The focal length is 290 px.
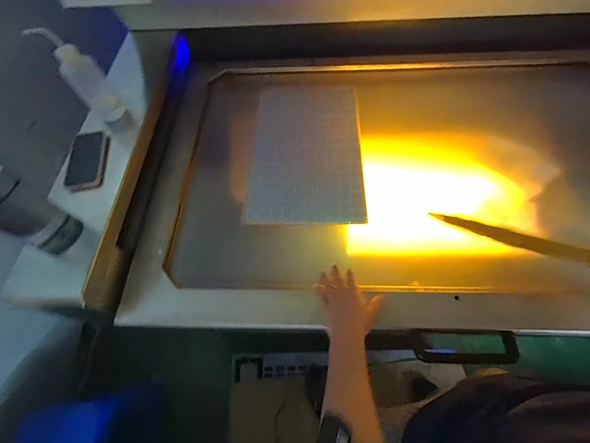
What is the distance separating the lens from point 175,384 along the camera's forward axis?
125.2cm

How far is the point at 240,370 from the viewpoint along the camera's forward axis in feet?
4.209

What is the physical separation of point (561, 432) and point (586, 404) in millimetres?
44

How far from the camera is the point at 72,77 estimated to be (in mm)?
645

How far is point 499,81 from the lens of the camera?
3.224 feet

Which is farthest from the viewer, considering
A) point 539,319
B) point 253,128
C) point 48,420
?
point 48,420

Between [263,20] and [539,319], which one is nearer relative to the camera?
[539,319]

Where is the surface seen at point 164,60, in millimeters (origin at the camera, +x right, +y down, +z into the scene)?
(-425, -525, 948)

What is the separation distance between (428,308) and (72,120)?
1.395 m

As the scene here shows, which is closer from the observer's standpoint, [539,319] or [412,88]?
[539,319]

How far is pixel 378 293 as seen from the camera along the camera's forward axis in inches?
23.74

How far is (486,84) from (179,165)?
1046mm

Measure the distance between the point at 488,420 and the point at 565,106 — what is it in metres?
1.152

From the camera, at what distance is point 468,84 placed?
1003 millimetres

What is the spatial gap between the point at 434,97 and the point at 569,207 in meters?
0.566

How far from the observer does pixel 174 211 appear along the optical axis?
783mm

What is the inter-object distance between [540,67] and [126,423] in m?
1.971

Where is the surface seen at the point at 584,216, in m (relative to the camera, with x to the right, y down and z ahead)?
(0.926, -0.017, 0.929)

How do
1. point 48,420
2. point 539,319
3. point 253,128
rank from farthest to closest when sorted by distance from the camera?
point 48,420
point 253,128
point 539,319

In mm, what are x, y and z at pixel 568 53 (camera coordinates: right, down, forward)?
(863, -530, 918)

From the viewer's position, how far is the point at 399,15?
881 millimetres

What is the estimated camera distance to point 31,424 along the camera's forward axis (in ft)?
3.545

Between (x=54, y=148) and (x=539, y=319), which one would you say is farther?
(x=54, y=148)
